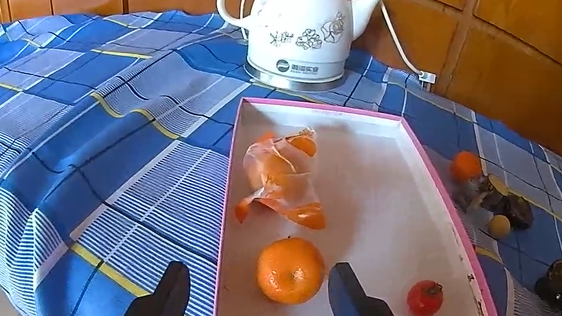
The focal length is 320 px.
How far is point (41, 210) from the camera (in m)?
0.203
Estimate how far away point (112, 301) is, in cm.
18.8
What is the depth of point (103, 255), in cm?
21.0
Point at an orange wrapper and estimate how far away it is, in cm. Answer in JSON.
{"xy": [276, 162], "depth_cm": 22.7}
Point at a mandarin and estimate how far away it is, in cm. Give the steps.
Position in the image: (290, 266)
Opposite edges: (290, 237), (290, 303)
Size in the image = 303 - 237 = 66 px
True size ≈ 4.0 cm
Depth = focal length · true size / size in the image = 320 · 4.0 / 66 = 19.4 cm
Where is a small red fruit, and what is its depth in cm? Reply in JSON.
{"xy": [423, 299], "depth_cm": 17.9}
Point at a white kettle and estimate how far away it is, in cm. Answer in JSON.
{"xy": [302, 24], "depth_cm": 36.4}
